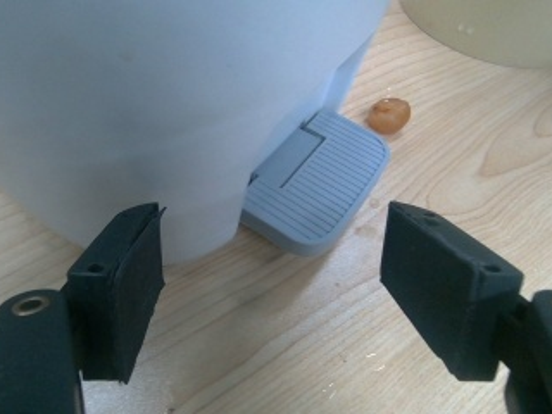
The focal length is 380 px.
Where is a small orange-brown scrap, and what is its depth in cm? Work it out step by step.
Position in the image: (390, 114)
Edge pixels: (370, 109), (406, 121)
Span in pixels = sqrt((406 - 370)**2 + (121 - 109)**2) = 38 px
Real span ~ 2.0 cm
Depth = focal length * real span / span in pixels = 380 * 2.0 / 38 = 20.0 cm
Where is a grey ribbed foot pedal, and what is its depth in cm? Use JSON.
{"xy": [316, 183], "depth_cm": 14.8}
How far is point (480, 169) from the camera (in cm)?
19.9
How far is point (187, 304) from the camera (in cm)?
14.9
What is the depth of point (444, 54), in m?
0.256
